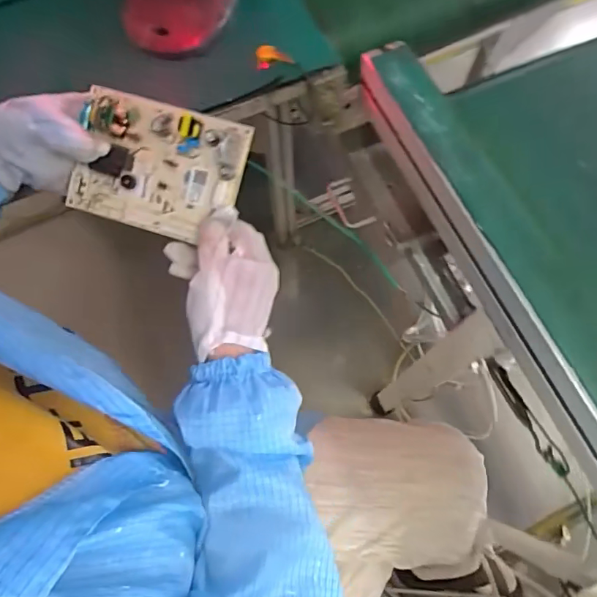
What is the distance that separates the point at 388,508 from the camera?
0.50m

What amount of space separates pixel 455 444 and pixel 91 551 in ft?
1.36

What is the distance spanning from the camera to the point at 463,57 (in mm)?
859

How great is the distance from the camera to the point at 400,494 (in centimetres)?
50.4

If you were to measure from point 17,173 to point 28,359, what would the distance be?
9.07 inches

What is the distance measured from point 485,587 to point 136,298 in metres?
1.13

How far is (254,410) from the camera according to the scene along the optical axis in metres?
0.32

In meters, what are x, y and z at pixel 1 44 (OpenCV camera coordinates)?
(-0.304, -0.259, 0.484)

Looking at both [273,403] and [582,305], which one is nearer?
[273,403]

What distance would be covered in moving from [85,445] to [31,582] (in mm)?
98

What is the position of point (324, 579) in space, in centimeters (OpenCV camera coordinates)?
(1.7, 18.3, 30.8)

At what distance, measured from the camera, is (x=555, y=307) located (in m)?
0.37

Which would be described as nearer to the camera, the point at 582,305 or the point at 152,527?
the point at 152,527

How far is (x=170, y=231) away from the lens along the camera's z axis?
389 mm

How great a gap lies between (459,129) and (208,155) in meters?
0.22

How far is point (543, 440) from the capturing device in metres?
0.60

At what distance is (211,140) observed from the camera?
0.37 metres

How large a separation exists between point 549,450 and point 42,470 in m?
0.57

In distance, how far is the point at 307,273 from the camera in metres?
1.21

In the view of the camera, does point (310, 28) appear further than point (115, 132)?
Yes

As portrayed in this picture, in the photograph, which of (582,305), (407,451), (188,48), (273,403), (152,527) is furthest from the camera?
(407,451)

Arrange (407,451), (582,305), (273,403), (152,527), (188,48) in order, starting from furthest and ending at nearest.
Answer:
(407,451), (188,48), (582,305), (273,403), (152,527)

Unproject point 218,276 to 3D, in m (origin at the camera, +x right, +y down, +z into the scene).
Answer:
(-0.059, -0.016, 0.347)
